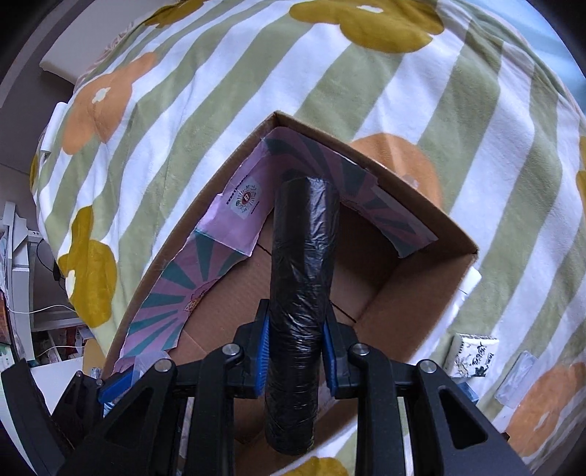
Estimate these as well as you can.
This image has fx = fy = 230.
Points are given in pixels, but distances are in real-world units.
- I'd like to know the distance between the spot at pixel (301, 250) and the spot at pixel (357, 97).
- 0.218 m
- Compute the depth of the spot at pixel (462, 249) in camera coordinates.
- 0.112 m
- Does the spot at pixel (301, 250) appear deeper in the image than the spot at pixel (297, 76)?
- no
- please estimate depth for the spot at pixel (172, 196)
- 0.245 m
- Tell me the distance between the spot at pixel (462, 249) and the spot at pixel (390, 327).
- 0.072 m
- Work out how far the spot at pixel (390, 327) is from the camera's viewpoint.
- 0.140 m
